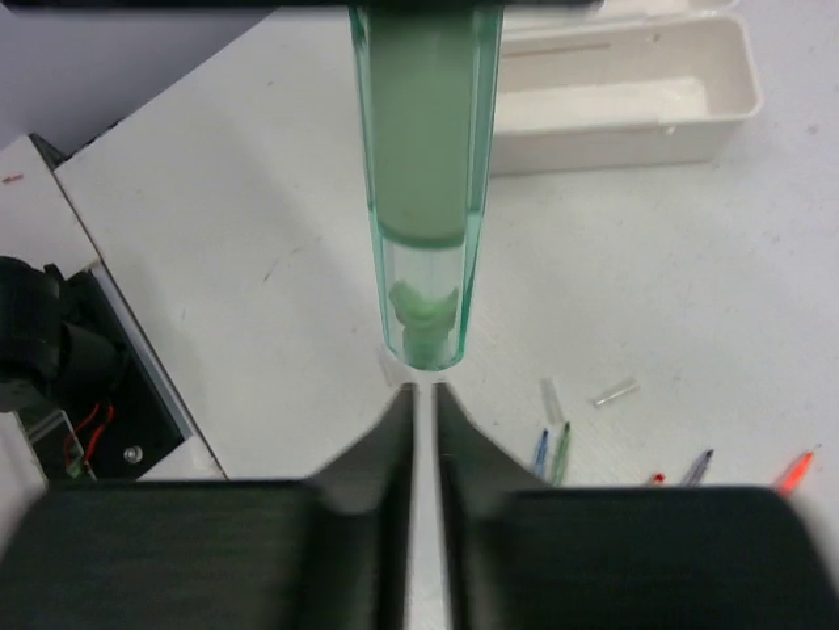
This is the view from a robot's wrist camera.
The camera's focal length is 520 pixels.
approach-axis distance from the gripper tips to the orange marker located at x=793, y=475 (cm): 6
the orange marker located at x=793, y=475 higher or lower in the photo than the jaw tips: lower
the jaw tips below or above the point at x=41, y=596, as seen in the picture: above
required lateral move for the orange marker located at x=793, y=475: right
